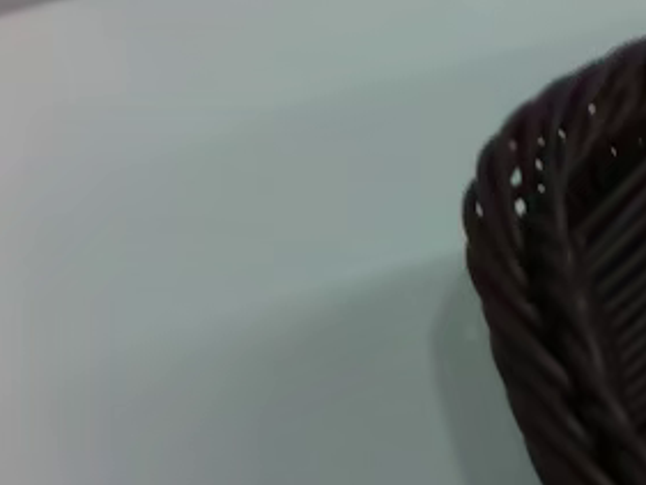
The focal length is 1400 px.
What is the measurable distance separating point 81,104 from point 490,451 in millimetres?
192

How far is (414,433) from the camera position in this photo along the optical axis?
39.6 cm

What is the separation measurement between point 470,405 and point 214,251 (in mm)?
97

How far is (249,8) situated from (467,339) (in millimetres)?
160

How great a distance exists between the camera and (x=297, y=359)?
0.415 m

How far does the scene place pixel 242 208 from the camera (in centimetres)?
45.0

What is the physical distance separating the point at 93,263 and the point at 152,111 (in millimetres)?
63

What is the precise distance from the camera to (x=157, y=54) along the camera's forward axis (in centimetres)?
49.5

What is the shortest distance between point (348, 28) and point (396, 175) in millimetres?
69

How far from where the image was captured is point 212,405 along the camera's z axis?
409 millimetres

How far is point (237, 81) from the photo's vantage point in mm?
482

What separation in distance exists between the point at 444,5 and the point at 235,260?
0.124 m

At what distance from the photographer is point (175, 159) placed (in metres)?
0.465

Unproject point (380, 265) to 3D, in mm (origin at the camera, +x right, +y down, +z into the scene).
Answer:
(18, 7, 430)

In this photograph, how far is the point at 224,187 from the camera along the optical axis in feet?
1.496

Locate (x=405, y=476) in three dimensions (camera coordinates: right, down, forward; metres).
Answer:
(0.023, 0.066, 0.388)

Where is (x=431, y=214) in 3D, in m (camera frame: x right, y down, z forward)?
(0.034, -0.009, 0.438)

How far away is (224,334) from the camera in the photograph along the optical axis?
42.3 cm
